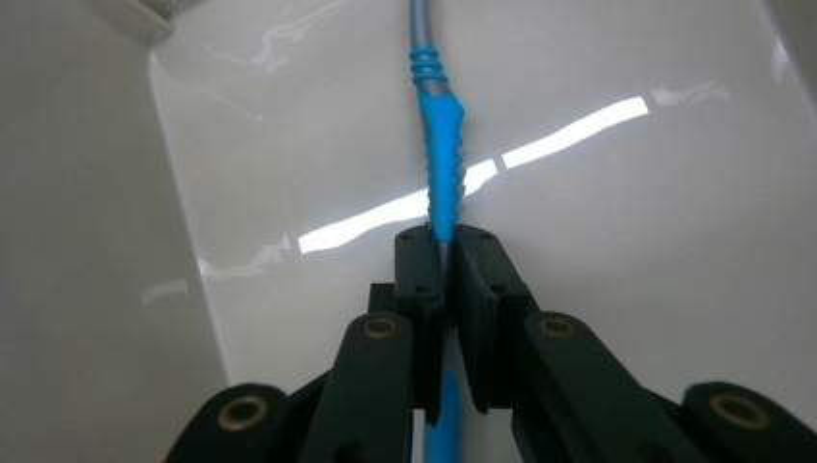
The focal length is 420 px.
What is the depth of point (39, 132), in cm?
10.0
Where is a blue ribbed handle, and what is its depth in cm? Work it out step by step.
Pixel: (440, 108)
Edge pixels: (432, 49), (454, 226)
Size in the image = √((454 − 432)² + (226 − 49)²) = 178 px
True size ≈ 4.0 cm
Depth = focal length × true size ÷ size in the image = 420 × 4.0 ÷ 178 = 9.4 cm
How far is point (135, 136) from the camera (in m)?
0.129
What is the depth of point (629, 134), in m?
0.110
